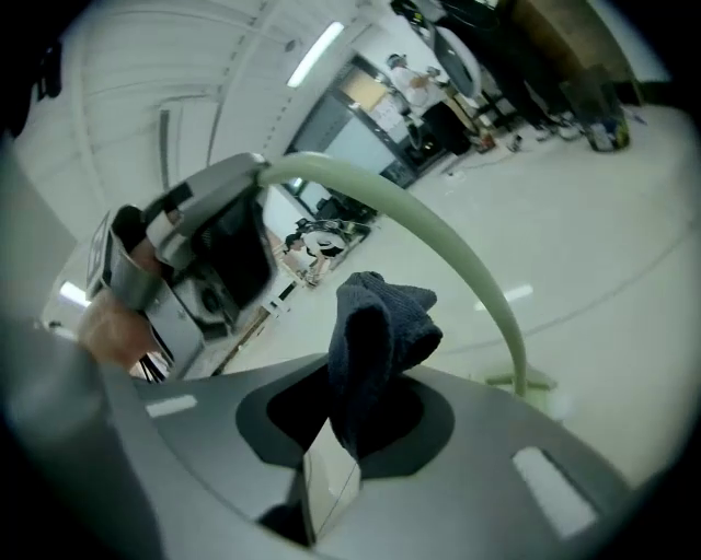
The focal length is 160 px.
Query: How far does the camera sit from point column 296, row 143?
Result: 3.19 m
Query: Can you tell how far point column 311, row 165 is from the camera?
Result: 0.08 m
Query: For this image, determine the depth of point column 238, row 167.
Result: 0.10 m
Query: Depth of point column 388, row 242 from the viewer?
Result: 1.20 m
Query: i need the depth for point column 412, row 253
Result: 0.77 m
Query: Work out how far point column 292, row 187 is from the camera's viewpoint.
Result: 3.90 m
Query: Under 2 m from the camera, point column 338, row 213? (yes/no)
Result: no
